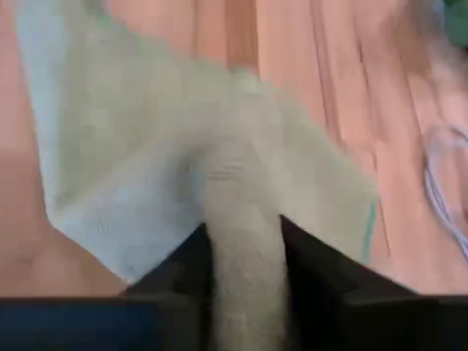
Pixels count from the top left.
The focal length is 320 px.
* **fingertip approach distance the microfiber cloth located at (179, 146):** 8.8 centimeters
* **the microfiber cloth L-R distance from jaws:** 3.4 centimeters left
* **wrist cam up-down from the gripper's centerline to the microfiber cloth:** 0.6 centimeters up
